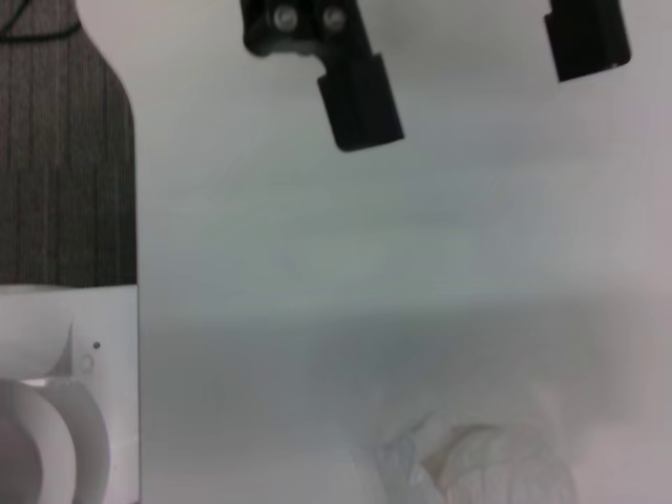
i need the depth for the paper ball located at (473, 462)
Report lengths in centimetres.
22.5 centimetres
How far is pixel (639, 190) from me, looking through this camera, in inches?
9.5 inches
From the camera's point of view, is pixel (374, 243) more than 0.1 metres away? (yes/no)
yes
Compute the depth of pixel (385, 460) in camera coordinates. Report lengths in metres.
0.225 metres
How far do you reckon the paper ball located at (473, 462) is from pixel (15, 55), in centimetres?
69.1 centimetres
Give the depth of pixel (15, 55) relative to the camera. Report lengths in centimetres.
70.3 centimetres
